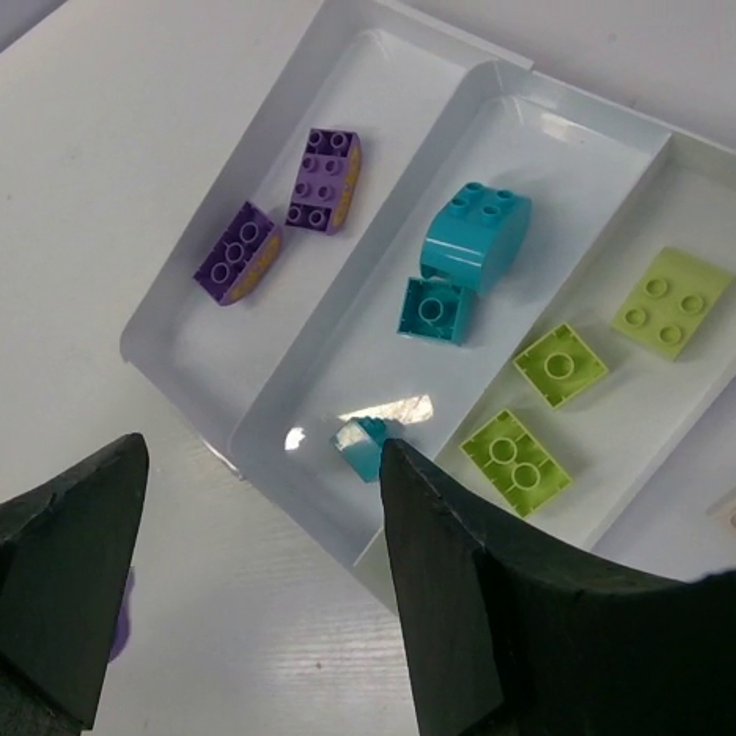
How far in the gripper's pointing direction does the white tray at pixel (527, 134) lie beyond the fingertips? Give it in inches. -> The remaining forward travel before the fingers are even with the white tray at pixel (527, 134) is 9.2 inches.
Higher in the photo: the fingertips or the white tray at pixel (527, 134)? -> In the photo, the white tray at pixel (527, 134) appears higher than the fingertips.
